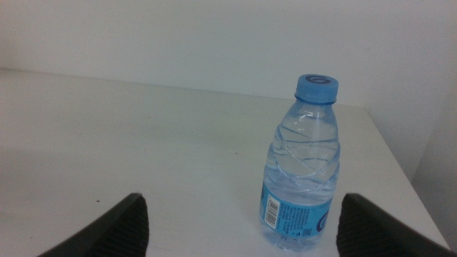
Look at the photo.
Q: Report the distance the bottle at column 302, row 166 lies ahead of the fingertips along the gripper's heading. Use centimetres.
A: 13.5cm along the approach axis.
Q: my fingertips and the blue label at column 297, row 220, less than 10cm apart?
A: No.
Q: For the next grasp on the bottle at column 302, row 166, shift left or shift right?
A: My answer: right.
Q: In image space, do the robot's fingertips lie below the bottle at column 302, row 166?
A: Yes.
